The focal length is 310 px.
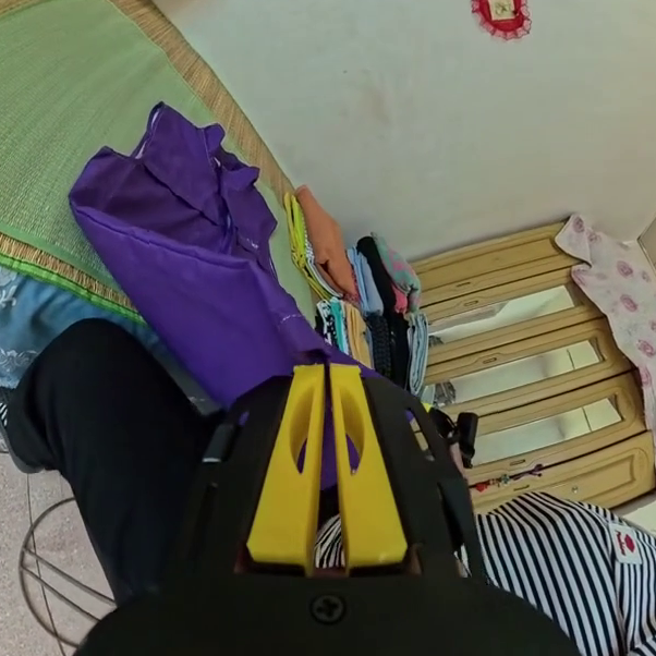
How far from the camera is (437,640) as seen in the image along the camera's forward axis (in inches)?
1.28

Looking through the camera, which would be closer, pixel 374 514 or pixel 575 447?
pixel 374 514

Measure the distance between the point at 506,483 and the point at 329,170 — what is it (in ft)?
5.923

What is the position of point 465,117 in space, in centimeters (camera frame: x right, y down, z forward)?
(59.1, -94.6, 111.2)

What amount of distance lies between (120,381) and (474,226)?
6.681ft

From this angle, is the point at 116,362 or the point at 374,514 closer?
the point at 374,514

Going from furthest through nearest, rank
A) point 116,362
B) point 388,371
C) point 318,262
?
point 388,371 → point 318,262 → point 116,362

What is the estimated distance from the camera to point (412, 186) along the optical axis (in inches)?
58.30

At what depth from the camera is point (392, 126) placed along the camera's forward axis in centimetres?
115.7

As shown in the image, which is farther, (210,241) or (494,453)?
(494,453)

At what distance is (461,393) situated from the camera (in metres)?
1.665

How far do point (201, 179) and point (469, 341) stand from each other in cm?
162.5

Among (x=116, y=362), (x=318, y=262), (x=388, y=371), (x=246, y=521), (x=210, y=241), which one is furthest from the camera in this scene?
(x=388, y=371)

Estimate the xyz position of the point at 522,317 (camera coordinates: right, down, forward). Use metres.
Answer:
(1.191, -0.100, 1.676)

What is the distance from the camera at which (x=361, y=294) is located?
1.499 meters

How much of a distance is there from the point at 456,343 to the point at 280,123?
1462mm

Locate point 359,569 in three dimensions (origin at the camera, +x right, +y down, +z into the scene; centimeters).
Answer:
(0.7, 5.3, 5.4)

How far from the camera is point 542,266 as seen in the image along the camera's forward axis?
1672mm

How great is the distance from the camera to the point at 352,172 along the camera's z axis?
4.482 ft

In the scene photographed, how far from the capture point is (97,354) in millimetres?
269

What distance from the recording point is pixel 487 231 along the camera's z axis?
1.854 metres

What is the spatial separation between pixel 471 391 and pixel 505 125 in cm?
142.0

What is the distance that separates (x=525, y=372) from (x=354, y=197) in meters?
1.370
